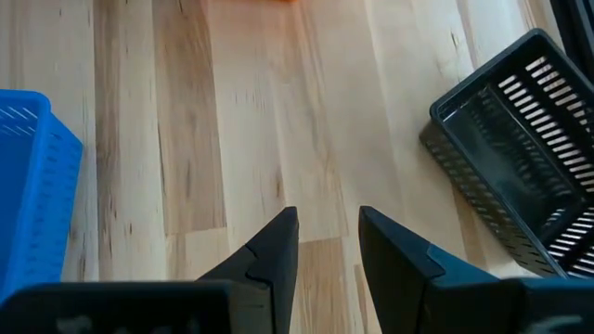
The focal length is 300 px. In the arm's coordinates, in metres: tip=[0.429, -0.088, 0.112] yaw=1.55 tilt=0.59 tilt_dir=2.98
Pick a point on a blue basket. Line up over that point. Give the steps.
Blue basket: at (40, 147)
Spot straight below the gripper: (299, 229)
Offset right in the image ≈ -0.145 m
Offset up in the image ≈ 0.040 m
Image right, in the arm's axes = (cos(yaw), sin(yaw)) = (cos(1.55), sin(1.55)) = (0.021, 1.000)
Image up, in the arm's axes = (-sin(yaw), cos(yaw)) = (-1.000, 0.021)
Move = offset right * image right + offset up * image up = -0.145 * (0.021, 1.000) + 0.040 * (-1.000, 0.021) = (-0.043, -0.144) m
New position = tip + move = (0.429, -0.088) + (-0.043, -0.144) = (0.386, -0.232) m
Length of the move = sqrt((-0.043)^2 + (-0.144)^2) = 0.150 m
Lined up already (within 0.02 m)? 0.150 >= 0.02, so no
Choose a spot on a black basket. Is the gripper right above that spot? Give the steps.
Black basket: at (506, 135)
Spot straight below the gripper: (299, 229)
Offset right in the image ≈ 0.179 m
Offset up in the image ≈ 0.080 m
Image right, in the arm's axes = (cos(yaw), sin(yaw)) = (cos(1.55), sin(1.55)) = (0.021, 1.000)
Image up, in the arm's axes = (-sin(yaw), cos(yaw)) = (-1.000, 0.021)
Move = offset right * image right + offset up * image up = 0.179 * (0.021, 1.000) + 0.080 * (-1.000, 0.021) = (-0.076, 0.181) m
New position = tip + move = (0.429, -0.088) + (-0.076, 0.181) = (0.353, 0.093) m
Length of the move = sqrt((-0.076)^2 + 0.181^2) = 0.196 m
Lined up (within 0.02 m)? 0.196 >= 0.02, so no
